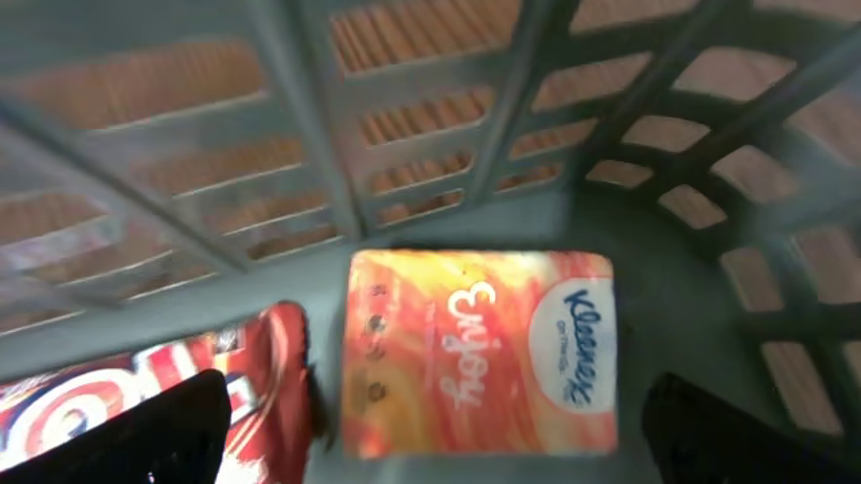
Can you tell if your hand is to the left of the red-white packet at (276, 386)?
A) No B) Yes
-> A) No
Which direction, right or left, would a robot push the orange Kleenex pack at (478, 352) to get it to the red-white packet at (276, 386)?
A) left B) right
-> A) left
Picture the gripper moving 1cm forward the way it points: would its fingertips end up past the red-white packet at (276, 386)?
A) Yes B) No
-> B) No
